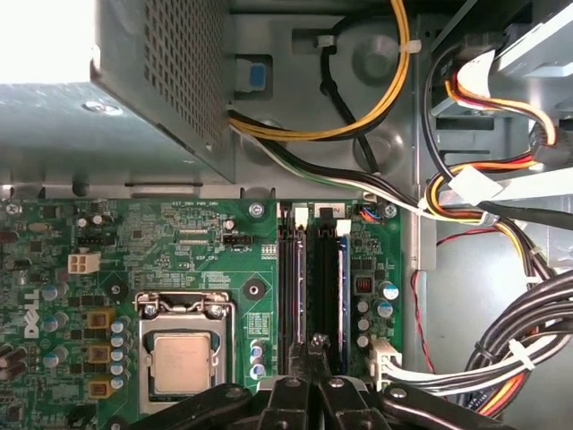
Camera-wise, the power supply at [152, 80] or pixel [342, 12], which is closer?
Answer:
The nearer one is the power supply at [152, 80].
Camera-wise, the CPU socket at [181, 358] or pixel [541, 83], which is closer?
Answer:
The nearer one is pixel [541, 83].
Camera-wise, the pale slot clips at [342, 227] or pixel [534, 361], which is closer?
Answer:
The nearer one is pixel [534, 361].
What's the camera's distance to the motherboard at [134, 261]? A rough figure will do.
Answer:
Its depth is about 8 in.
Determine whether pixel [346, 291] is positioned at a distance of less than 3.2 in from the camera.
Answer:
No
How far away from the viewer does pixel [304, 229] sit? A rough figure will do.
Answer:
7 in, roughly.
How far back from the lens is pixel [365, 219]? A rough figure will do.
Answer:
Pixel [365, 219] sits about 7 in away.
